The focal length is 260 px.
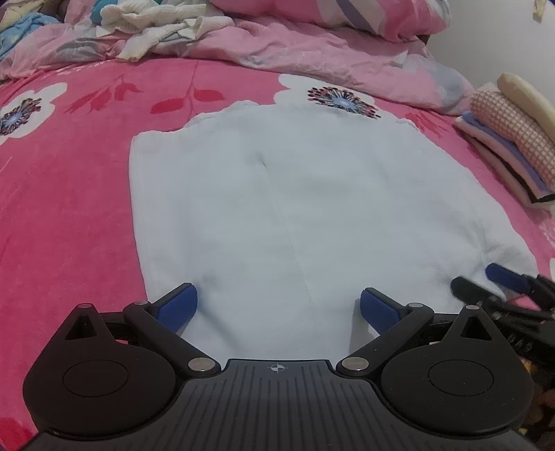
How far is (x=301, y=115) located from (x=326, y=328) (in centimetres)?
21.0

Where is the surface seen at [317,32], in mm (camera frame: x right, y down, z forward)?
(96, -481, 500)

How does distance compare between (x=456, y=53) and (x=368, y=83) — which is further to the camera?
(x=456, y=53)

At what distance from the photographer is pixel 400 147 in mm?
275

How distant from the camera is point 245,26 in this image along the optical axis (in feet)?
1.573

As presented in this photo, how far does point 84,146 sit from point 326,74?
0.438m

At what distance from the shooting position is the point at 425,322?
74 mm

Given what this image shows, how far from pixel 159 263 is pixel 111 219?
6.5cm

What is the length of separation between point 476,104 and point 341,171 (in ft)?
1.608

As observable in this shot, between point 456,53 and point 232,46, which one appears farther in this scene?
point 456,53

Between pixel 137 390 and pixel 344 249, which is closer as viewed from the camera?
pixel 137 390

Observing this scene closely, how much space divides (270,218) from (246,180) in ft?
0.132

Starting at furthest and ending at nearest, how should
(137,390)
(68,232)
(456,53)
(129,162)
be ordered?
1. (456,53)
2. (129,162)
3. (68,232)
4. (137,390)

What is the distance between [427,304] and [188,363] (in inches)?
6.51

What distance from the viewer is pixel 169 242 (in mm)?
158

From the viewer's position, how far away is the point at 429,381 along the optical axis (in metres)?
0.048

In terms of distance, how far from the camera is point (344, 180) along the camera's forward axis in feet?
0.723

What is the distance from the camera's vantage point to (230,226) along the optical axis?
17.1 cm

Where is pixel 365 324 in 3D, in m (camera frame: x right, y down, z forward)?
(0.052, 0.058, 0.142)

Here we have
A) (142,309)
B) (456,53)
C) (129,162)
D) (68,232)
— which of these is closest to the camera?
(142,309)

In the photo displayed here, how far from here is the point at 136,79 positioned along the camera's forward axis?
34.5 cm

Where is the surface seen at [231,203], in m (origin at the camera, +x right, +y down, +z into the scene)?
(-0.033, -0.018, 0.183)

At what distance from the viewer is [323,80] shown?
1.480 feet
